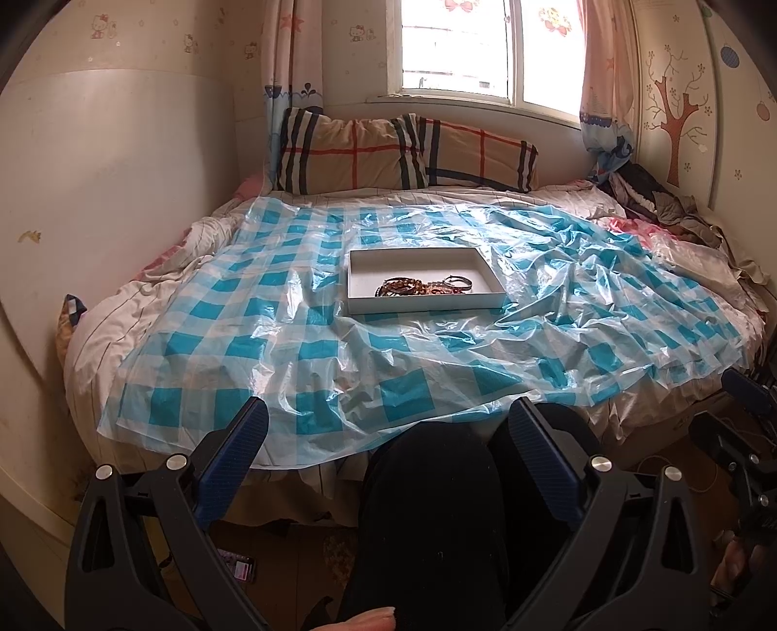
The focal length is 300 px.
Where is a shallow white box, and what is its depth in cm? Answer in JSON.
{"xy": [370, 268], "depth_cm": 64.5}
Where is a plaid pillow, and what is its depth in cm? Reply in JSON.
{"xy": [325, 154], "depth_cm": 108.2}
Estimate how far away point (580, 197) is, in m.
1.11
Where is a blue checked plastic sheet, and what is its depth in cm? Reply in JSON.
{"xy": [592, 318], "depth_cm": 47.3}
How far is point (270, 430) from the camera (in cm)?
31.3
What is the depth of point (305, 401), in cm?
35.0
